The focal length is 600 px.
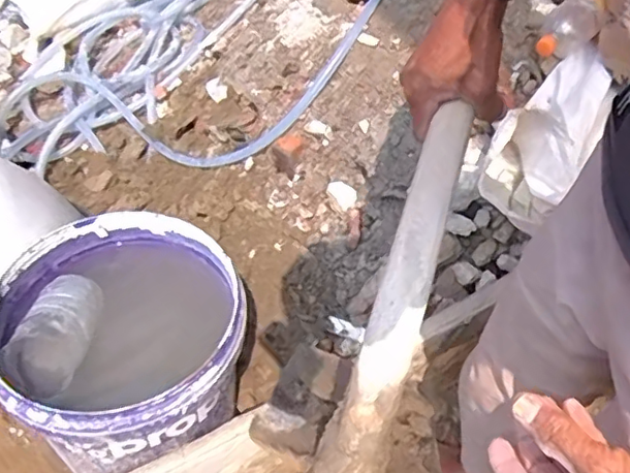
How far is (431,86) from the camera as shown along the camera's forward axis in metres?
0.484

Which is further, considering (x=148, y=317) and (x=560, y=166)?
(x=148, y=317)

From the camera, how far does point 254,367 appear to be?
1.005 metres

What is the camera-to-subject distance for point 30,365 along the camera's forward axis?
0.791 m

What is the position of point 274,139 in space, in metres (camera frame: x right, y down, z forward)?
(-0.076, -0.189, 1.172)

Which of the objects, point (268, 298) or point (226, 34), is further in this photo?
point (226, 34)

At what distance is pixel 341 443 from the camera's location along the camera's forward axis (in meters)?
0.442

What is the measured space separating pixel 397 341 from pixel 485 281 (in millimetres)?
583

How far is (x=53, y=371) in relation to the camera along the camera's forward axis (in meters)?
0.800

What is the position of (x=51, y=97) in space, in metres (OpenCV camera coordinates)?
(-0.625, -0.334, 1.480)

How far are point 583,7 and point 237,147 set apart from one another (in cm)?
70.2

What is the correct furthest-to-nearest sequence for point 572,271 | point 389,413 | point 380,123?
point 380,123
point 572,271
point 389,413

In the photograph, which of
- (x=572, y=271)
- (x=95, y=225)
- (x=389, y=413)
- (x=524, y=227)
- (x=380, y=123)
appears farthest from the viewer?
(x=380, y=123)

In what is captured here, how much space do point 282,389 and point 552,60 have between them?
0.777 meters

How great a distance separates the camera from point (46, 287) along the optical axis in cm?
84.7

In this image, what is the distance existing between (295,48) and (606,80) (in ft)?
1.878

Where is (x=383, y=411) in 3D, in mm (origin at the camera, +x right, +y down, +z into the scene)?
(51, 127, 437)

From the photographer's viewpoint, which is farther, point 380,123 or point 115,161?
point 115,161

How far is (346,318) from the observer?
1.034 meters

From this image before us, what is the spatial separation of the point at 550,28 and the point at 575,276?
2.217ft

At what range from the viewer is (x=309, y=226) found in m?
1.126

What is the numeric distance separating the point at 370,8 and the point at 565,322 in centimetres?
85.3

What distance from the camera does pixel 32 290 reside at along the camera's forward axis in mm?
853
